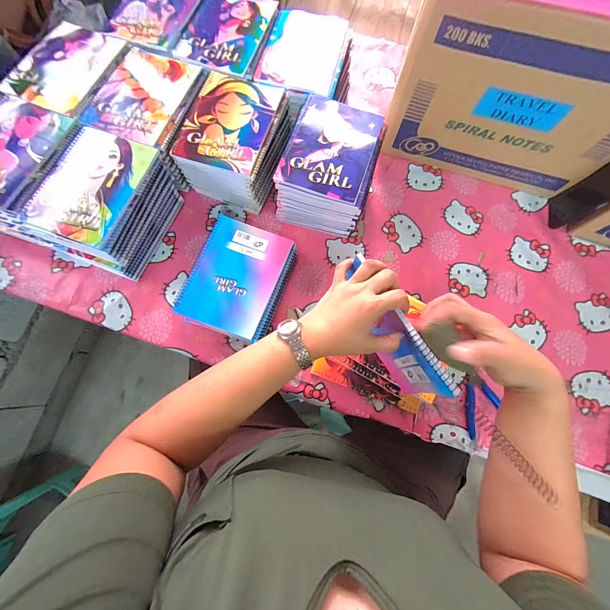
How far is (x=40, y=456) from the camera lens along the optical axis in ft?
3.34

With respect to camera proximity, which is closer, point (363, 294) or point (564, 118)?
point (363, 294)

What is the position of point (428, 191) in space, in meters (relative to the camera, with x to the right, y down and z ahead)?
(0.276, -0.253, 0.614)

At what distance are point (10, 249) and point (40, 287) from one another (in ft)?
0.36

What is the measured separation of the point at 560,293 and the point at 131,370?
4.633 feet

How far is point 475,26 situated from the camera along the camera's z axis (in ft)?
1.25

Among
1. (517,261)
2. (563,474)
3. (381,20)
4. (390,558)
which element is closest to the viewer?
(390,558)

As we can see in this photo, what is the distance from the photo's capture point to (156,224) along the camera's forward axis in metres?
0.53

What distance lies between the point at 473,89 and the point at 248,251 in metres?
0.47

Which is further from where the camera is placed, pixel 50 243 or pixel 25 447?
pixel 25 447

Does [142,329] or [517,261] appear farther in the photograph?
[517,261]

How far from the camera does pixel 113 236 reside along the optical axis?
44.6 centimetres

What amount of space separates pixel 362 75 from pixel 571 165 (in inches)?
20.20

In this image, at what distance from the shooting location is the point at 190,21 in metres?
0.56

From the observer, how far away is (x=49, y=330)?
0.97m

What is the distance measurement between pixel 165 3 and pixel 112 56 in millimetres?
169

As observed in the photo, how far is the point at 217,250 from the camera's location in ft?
1.63

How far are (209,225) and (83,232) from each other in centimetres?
21.3

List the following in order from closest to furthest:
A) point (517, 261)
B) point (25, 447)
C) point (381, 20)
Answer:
point (517, 261) < point (25, 447) < point (381, 20)

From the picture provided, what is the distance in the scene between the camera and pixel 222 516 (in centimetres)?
22.1

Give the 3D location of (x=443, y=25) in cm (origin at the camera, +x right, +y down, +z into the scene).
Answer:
(19.6, -39.6, 39.0)

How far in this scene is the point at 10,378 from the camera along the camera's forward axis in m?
0.88

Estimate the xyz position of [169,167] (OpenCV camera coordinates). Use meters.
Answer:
(-0.258, -0.263, 0.525)
